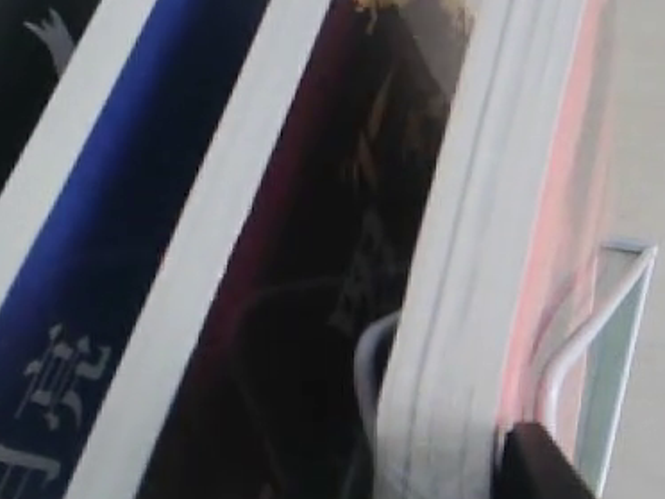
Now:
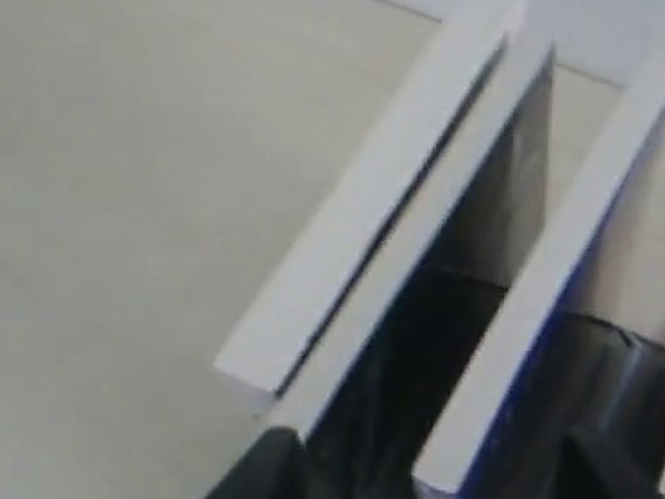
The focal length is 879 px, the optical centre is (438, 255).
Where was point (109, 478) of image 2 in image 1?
out of view
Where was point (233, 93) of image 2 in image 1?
hidden
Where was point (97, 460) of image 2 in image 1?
out of view
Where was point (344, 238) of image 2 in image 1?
out of view
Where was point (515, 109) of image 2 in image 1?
out of view
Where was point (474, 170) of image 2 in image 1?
out of view
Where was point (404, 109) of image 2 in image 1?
out of view
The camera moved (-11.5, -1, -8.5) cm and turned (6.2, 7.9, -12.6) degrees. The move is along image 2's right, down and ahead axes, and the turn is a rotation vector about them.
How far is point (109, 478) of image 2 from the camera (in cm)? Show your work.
Match in image 1: out of view, so can't triangulate
Depth ≈ 41.0 cm
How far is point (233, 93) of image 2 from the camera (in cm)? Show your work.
Match in image 1: hidden, so can't triangulate
Depth ≈ 52.3 cm
